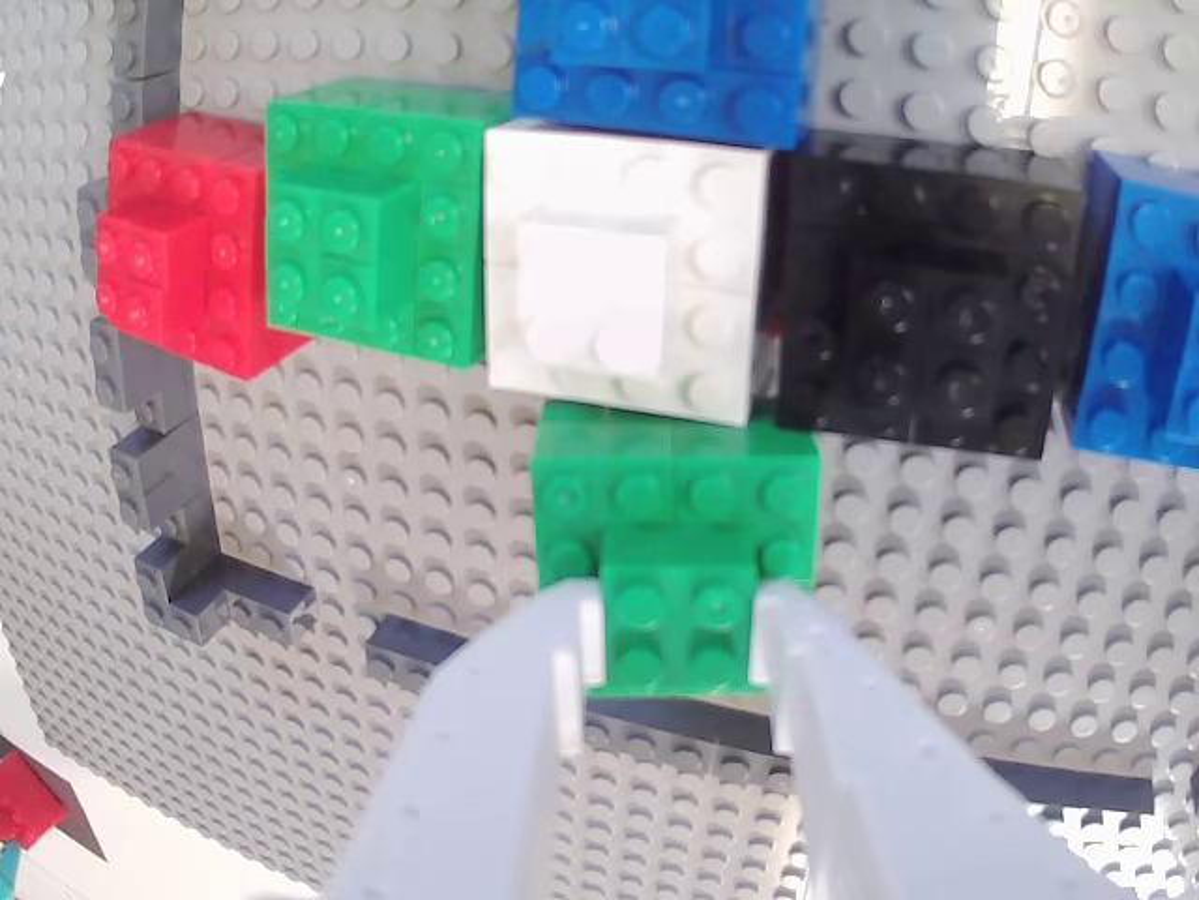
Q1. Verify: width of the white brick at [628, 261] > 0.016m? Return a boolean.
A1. true

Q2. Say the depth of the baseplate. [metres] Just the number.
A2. 0.169

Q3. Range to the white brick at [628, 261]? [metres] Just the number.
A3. 0.111

